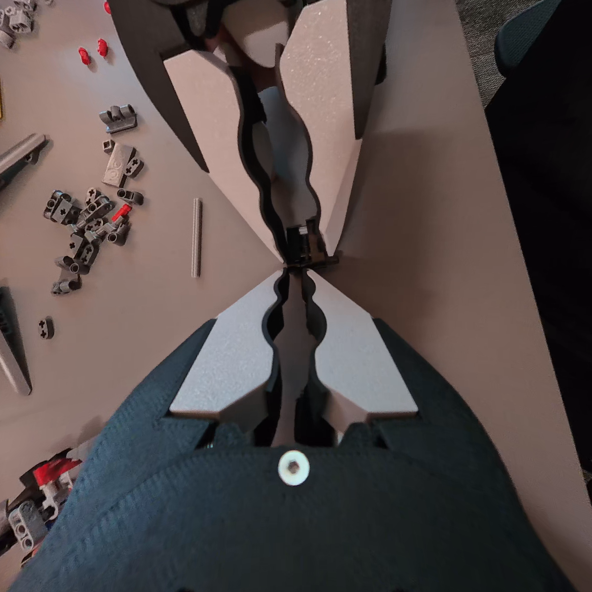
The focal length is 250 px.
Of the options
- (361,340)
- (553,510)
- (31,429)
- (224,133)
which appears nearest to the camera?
(361,340)

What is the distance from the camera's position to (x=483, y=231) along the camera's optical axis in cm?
15.1

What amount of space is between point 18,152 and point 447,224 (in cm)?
31.7

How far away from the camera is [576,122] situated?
142mm

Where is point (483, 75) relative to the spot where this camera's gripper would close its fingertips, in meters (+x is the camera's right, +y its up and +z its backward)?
(0.684, 0.790, -0.754)

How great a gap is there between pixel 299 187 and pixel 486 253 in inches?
4.85

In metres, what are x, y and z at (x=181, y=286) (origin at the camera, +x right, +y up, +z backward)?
(-0.080, 0.007, -0.174)

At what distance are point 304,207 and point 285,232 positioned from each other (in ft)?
0.069

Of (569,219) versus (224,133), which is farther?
(569,219)

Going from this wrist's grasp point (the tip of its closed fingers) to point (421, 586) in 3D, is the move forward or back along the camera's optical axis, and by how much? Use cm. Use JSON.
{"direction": "back", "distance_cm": 11.5}

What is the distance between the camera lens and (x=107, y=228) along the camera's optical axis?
0.578 ft

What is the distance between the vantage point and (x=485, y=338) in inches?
5.74

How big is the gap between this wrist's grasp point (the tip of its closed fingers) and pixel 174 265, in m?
0.090

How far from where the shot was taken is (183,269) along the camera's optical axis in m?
0.175

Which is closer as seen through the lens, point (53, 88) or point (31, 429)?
point (31, 429)

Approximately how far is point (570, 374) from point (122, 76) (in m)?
0.459

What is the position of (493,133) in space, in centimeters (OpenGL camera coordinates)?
(14.4, 11.9, -18.1)

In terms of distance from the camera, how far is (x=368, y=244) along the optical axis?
159 millimetres

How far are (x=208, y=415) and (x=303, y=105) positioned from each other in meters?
0.112

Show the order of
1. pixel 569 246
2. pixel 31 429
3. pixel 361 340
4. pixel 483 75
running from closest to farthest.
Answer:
pixel 361 340
pixel 569 246
pixel 31 429
pixel 483 75

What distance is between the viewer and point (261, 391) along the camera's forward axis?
2.69 inches

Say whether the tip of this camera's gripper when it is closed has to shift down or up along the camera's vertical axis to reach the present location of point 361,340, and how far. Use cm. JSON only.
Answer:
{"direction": "down", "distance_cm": 3.1}

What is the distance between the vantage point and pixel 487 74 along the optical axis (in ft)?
2.968

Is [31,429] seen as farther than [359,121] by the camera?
Yes

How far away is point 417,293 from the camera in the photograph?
153mm

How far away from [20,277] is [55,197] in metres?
0.067

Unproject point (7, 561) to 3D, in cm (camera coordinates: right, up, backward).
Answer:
(-20.1, -18.5, -17.3)
